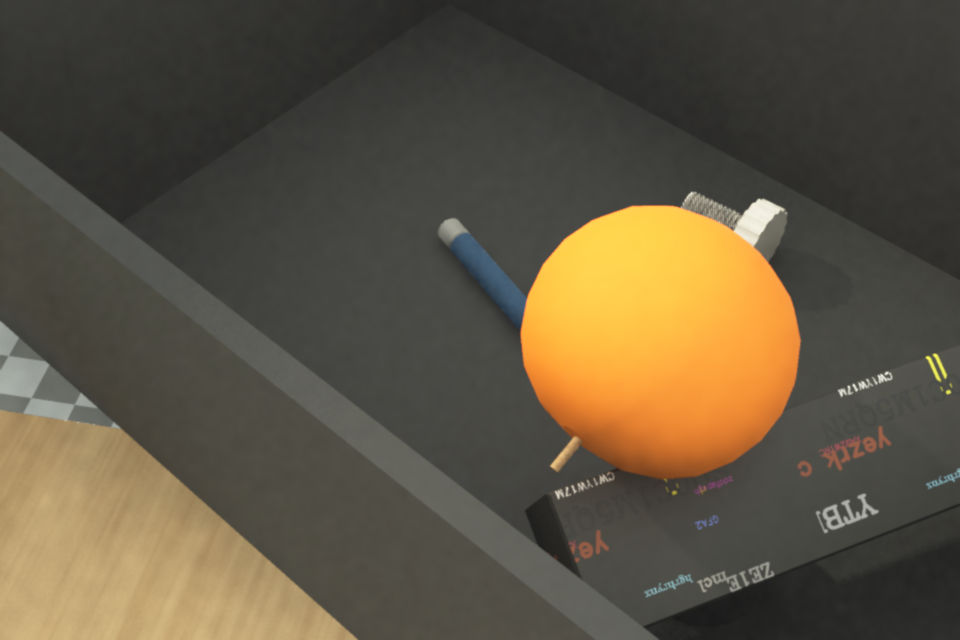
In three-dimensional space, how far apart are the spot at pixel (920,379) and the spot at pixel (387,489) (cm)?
16.1 centimeters
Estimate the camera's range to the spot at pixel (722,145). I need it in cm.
53.6 centimeters
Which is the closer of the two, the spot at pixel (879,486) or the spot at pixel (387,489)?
the spot at pixel (387,489)
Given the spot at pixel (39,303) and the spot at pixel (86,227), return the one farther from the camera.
the spot at pixel (39,303)
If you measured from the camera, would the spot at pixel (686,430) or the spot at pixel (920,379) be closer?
the spot at pixel (686,430)
